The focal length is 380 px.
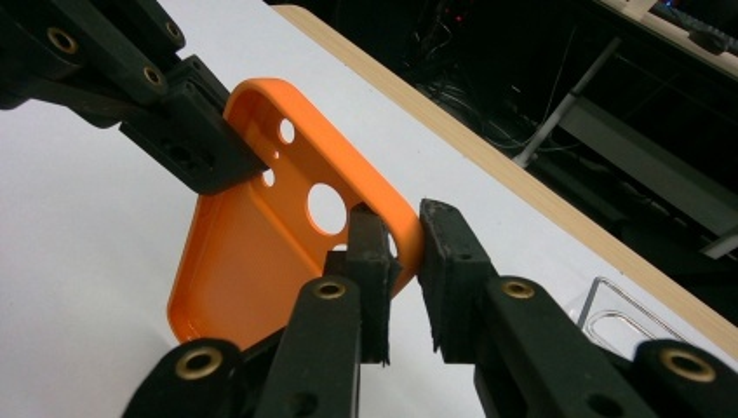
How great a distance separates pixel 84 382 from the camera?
188 mm

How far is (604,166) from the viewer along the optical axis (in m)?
1.83

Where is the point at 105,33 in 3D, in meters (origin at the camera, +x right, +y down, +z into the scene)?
(-0.057, -0.038, 0.081)

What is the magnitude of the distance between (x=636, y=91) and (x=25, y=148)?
5.949 feet

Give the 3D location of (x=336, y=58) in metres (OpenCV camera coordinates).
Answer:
(-0.044, -0.217, 0.542)

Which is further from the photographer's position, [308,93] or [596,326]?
[308,93]

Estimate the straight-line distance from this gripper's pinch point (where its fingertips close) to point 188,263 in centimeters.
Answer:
9.6

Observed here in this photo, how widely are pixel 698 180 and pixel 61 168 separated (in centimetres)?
182.2

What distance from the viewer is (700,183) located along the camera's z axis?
1.38 m

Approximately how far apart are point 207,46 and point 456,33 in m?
1.81

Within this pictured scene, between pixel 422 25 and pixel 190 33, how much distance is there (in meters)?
1.48

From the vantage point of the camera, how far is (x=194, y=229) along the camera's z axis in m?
0.14

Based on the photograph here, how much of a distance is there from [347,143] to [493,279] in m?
0.04

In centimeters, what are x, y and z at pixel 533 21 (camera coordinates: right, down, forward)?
(73.0, -82.5, 164.7)

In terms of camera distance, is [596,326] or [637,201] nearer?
[596,326]

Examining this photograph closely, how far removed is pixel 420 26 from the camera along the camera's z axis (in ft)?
5.51

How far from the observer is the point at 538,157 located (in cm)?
184.7

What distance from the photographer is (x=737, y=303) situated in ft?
1.88

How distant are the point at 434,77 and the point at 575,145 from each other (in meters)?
0.78

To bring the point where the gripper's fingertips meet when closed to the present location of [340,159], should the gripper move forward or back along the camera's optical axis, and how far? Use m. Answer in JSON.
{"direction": "back", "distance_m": 0.025}

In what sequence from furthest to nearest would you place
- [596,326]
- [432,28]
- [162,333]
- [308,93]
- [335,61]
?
[432,28], [335,61], [308,93], [596,326], [162,333]

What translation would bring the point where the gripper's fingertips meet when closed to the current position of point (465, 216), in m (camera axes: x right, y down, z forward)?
(0.086, -0.001, 0.254)

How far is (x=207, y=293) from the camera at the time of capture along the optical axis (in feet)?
0.54

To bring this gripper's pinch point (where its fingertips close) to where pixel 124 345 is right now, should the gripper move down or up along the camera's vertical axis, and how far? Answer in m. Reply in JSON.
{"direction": "down", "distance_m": 0.066}

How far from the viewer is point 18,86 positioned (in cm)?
7.0

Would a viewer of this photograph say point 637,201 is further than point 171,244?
Yes

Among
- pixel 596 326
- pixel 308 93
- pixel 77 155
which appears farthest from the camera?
pixel 308 93
